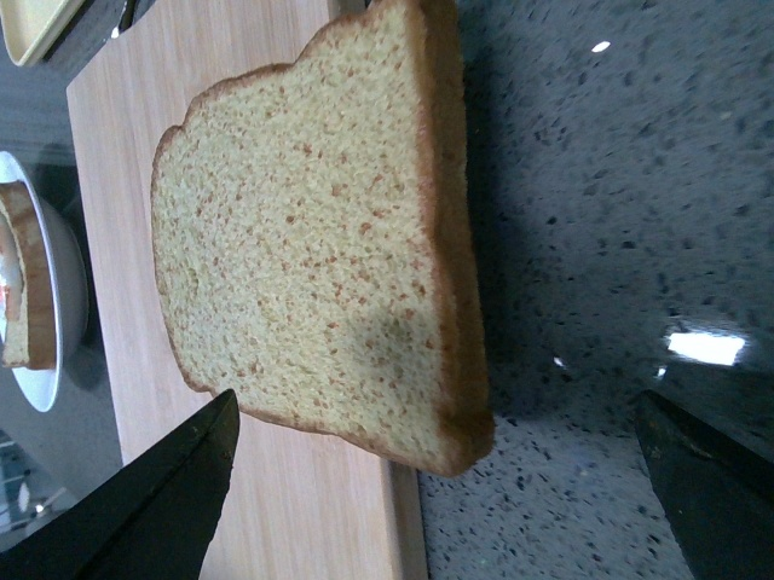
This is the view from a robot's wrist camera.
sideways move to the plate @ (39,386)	left by 29.5 centimeters
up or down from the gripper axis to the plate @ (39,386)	down
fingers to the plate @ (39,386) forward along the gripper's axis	22.6 centimeters
